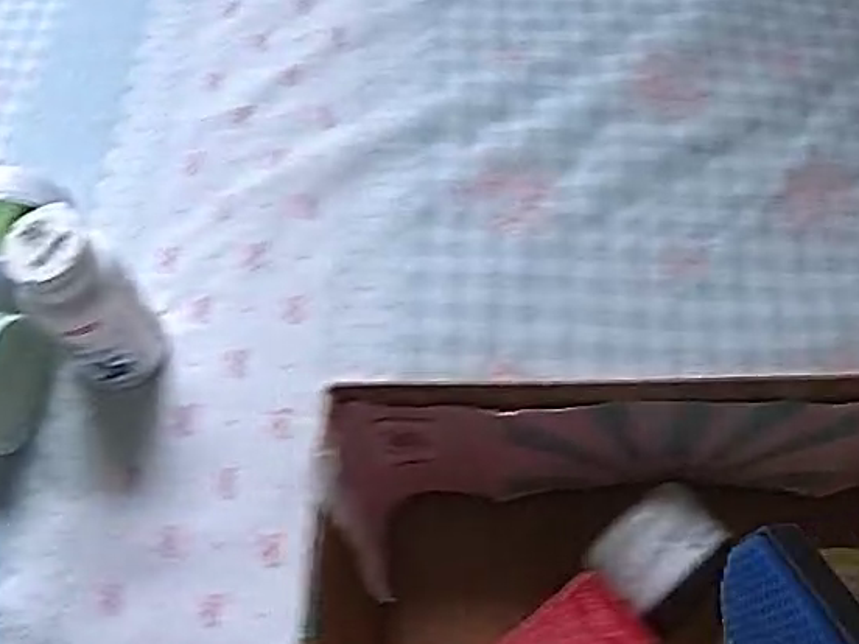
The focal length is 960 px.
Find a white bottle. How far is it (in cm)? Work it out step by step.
Location: (58, 263)
Edge pixels: (47, 329), (122, 266)
Apparent span = sqrt((122 - 47)^2 + (329 - 266)^2) = 98 px
Actual span ≈ 4.4 cm
Distance from the camera = focal length * actual span / apparent span = 960 * 4.4 / 98 = 43.1 cm
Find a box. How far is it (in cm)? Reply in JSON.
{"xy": [464, 503], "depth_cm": 41.1}
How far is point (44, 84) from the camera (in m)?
0.59
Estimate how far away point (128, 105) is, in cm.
56.7
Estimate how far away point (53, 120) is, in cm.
56.8
